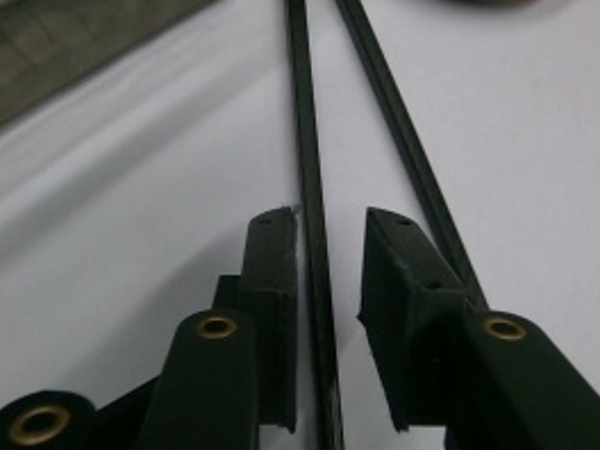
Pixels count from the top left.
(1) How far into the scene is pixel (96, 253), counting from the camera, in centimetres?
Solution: 12.2cm.
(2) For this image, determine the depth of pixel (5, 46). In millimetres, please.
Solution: 110mm.
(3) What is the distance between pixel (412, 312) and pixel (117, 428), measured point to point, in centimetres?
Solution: 4.5cm.
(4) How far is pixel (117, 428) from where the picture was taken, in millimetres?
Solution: 60mm.
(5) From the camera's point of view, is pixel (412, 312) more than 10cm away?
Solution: No.
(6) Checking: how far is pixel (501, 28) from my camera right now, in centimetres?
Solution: 17.3cm.
